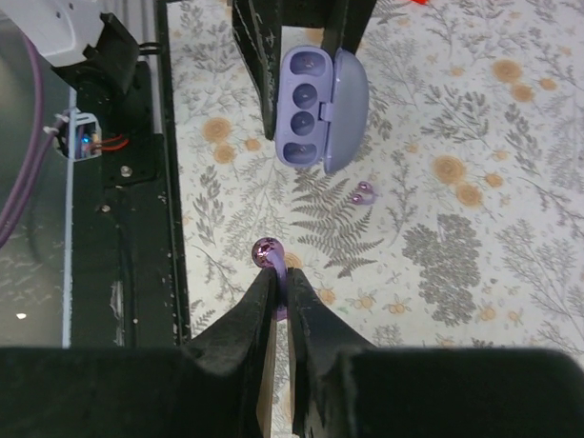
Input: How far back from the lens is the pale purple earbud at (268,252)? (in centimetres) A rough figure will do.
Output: Roughly 15 centimetres from the viewpoint.
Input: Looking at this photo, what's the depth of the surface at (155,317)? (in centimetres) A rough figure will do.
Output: I'd say 46 centimetres.
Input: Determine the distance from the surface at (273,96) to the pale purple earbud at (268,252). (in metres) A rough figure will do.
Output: Somewhere around 0.10 metres.
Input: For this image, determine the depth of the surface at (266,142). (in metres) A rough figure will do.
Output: Its depth is about 0.54 metres.
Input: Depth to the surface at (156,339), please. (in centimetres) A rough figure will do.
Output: It's 45 centimetres away.
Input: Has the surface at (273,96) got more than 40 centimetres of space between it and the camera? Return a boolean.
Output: false
